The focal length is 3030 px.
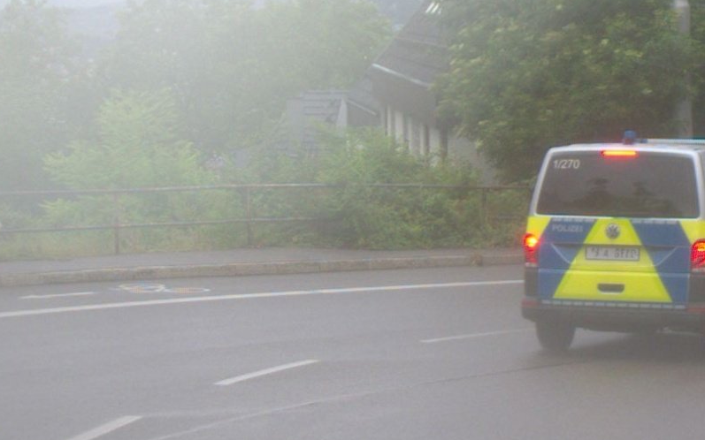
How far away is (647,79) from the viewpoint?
4623 centimetres

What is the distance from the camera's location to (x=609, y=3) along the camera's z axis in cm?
4699

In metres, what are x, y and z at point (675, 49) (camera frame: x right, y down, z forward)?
(5.00, -2.61, 47.05)

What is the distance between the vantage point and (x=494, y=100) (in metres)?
47.7

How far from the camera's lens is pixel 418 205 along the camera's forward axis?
141 ft

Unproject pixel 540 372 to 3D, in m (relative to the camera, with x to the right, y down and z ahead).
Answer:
(1.66, 1.34, 26.81)

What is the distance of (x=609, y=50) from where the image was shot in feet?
154

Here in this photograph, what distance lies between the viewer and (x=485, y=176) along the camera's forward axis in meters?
52.7

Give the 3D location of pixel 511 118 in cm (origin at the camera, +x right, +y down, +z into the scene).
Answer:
(249, -156, 4733)

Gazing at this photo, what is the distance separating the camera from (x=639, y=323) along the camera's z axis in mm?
26727

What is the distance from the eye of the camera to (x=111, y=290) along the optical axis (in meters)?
34.9

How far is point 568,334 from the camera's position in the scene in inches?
1070
